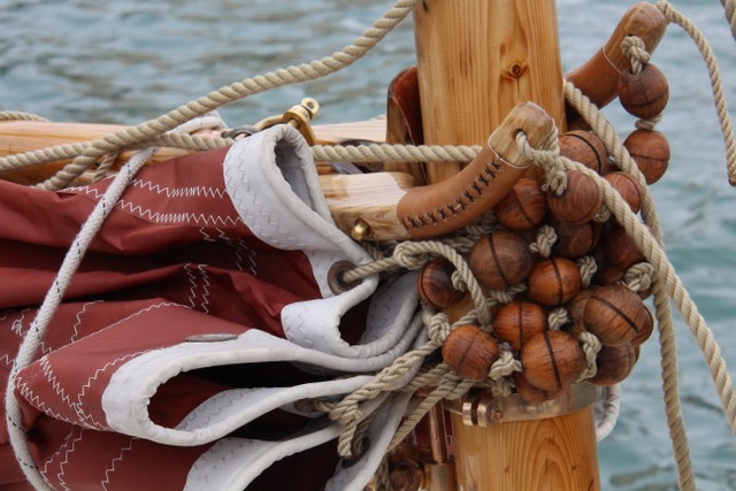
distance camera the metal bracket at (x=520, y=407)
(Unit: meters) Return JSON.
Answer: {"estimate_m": 1.607}
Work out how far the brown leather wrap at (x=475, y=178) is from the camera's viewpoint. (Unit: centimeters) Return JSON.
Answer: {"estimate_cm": 150.8}
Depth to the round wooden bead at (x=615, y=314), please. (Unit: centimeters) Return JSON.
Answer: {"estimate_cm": 153.1}
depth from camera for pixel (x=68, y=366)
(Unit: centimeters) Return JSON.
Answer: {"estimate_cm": 154.4}
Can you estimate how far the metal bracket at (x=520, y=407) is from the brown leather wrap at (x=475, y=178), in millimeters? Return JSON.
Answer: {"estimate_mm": 217}
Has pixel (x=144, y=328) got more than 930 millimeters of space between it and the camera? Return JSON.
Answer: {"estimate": true}
